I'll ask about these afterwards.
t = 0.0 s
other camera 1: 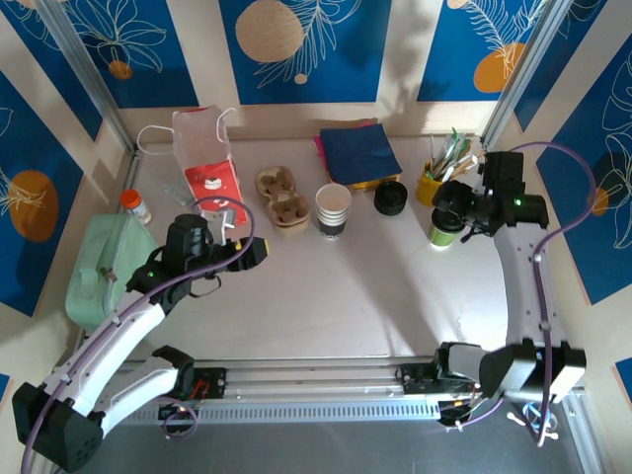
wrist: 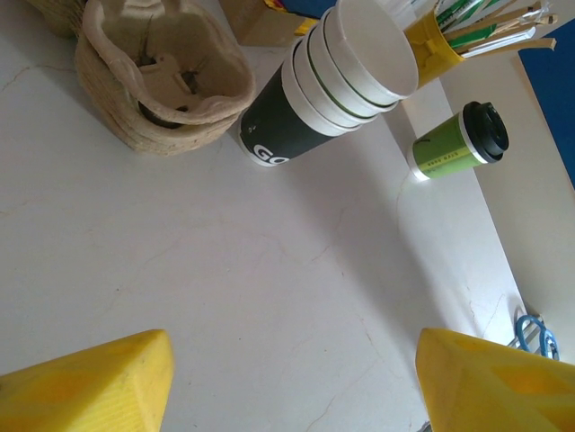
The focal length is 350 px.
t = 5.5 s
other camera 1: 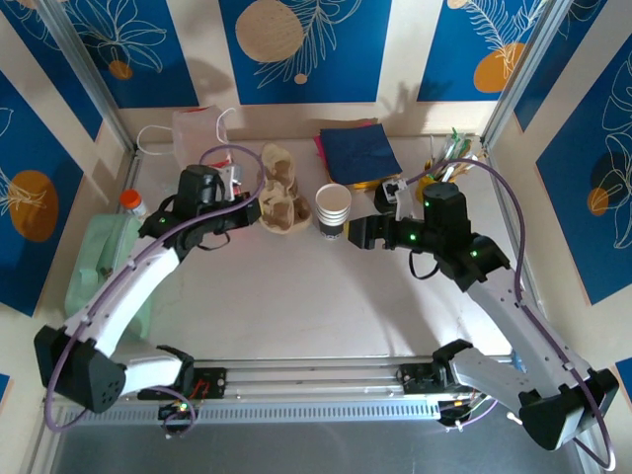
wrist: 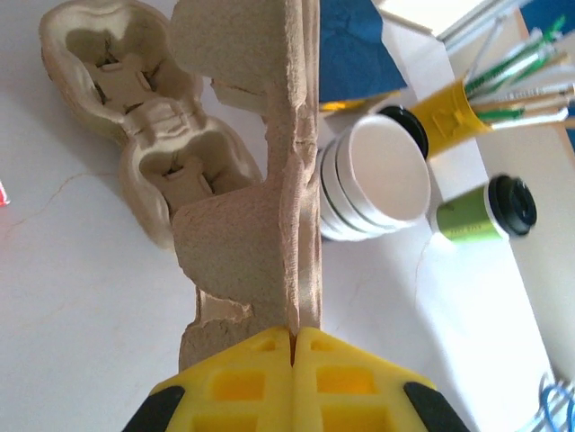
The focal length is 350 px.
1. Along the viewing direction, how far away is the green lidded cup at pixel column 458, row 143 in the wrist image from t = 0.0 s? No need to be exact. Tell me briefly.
19 inches or so.
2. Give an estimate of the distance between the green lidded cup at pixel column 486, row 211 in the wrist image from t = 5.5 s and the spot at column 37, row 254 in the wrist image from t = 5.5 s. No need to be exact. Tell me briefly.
It comes to 19 inches.
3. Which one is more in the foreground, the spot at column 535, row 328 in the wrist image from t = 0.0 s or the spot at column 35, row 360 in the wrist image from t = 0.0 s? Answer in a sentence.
Pretty sure it's the spot at column 35, row 360 in the wrist image from t = 0.0 s.
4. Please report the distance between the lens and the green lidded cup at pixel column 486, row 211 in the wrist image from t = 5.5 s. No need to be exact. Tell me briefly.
I'd say 18 inches.
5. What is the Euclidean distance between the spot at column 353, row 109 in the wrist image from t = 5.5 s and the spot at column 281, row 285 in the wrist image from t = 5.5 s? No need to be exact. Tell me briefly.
Best guess: 17 inches.
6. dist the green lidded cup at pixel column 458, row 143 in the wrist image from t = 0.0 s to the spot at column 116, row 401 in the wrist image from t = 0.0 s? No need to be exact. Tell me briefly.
The distance is about 20 inches.
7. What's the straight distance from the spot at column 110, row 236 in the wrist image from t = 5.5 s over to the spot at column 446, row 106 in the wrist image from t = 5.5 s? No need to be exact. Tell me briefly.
approx 18 inches
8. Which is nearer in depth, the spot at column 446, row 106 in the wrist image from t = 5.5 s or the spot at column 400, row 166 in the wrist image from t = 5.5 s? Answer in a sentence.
That's the spot at column 400, row 166 in the wrist image from t = 5.5 s.
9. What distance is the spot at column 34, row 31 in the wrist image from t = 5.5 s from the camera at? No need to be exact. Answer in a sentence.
The camera is 12 inches from the spot at column 34, row 31 in the wrist image from t = 5.5 s.
